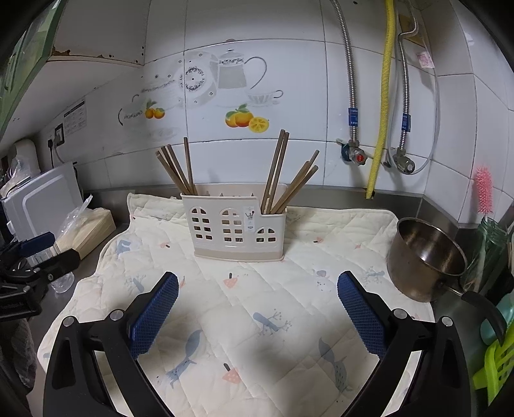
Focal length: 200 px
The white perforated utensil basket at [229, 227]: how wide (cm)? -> Approx. 18.6 cm.
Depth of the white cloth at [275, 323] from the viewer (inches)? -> Approx. 10.4 in.
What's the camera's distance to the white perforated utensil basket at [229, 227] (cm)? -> Approx. 36.0 cm.
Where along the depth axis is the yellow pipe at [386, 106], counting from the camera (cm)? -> Approx. 30.1 cm.
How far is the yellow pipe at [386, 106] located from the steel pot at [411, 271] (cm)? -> Approx. 33.1 cm.
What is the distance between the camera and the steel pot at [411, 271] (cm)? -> Approx. 25.1 cm.
